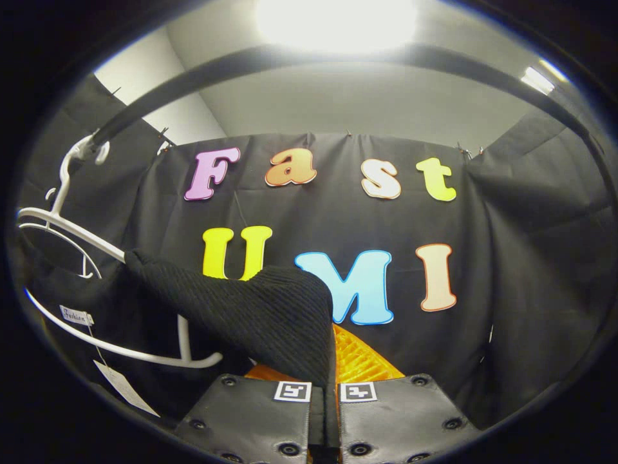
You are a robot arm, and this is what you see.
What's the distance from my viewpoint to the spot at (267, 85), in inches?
64.0

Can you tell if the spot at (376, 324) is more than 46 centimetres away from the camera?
Yes

